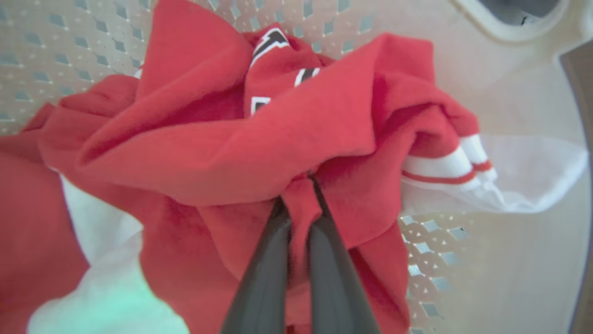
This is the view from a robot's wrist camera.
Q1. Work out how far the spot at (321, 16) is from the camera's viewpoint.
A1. 0.199 meters.

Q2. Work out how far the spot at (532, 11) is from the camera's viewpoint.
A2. 0.205 meters.

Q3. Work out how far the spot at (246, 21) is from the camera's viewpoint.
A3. 0.187 meters.

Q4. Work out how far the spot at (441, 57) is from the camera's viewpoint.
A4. 0.244 meters.

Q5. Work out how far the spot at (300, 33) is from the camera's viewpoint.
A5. 0.200 meters.

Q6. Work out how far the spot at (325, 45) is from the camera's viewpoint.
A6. 0.207 meters.

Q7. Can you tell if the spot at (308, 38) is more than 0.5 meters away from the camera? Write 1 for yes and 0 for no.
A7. 0

